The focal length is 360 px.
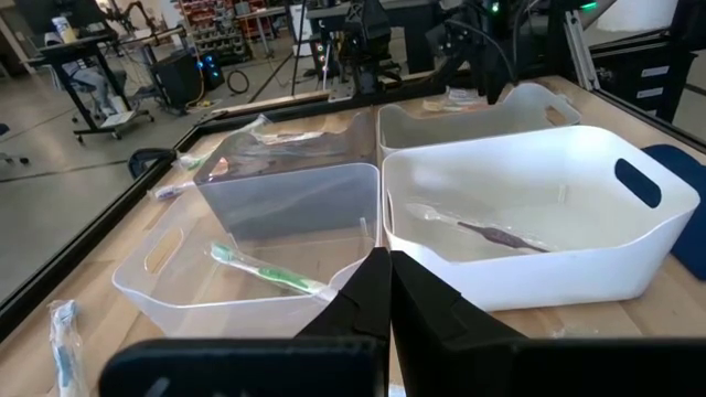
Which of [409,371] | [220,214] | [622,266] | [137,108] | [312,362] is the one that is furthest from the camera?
[137,108]

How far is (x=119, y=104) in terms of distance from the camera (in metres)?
3.309

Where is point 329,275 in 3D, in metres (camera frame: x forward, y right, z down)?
(0.343, -0.026, 0.071)

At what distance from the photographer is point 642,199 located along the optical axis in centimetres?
28.0

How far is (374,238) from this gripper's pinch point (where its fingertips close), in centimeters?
25.9

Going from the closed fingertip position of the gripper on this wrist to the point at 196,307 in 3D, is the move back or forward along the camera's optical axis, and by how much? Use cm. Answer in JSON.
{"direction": "forward", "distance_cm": 15.3}

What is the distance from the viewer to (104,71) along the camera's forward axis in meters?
3.156

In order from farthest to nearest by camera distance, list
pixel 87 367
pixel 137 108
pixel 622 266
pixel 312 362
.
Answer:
pixel 137 108 > pixel 87 367 > pixel 622 266 > pixel 312 362

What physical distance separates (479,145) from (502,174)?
4.1 cm

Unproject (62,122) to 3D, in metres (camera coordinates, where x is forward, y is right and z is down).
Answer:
(3.885, -3.230, -0.861)

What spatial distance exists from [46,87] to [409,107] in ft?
15.381

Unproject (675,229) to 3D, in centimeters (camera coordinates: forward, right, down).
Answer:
(22.0, 20.0, 1.8)

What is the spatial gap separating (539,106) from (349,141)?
10.96 inches

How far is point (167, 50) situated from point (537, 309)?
412.8cm

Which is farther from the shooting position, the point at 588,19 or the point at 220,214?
the point at 588,19

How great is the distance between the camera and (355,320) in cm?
6.4

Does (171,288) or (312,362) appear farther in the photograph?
(171,288)

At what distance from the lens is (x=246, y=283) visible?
348 millimetres

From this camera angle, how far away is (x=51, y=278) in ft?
1.320

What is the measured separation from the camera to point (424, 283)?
0.266 feet

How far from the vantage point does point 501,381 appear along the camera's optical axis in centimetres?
4.1

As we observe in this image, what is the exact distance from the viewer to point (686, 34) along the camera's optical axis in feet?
2.330

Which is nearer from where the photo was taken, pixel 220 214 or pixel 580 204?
pixel 580 204

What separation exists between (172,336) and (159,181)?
15.05 inches

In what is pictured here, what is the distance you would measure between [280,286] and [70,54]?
3.744 m

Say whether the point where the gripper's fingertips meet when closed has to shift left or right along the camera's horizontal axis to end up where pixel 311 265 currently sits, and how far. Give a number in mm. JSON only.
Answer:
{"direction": "left", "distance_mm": 55}

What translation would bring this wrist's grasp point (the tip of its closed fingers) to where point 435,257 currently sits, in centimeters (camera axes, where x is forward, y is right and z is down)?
(12.8, 4.3, 1.8)
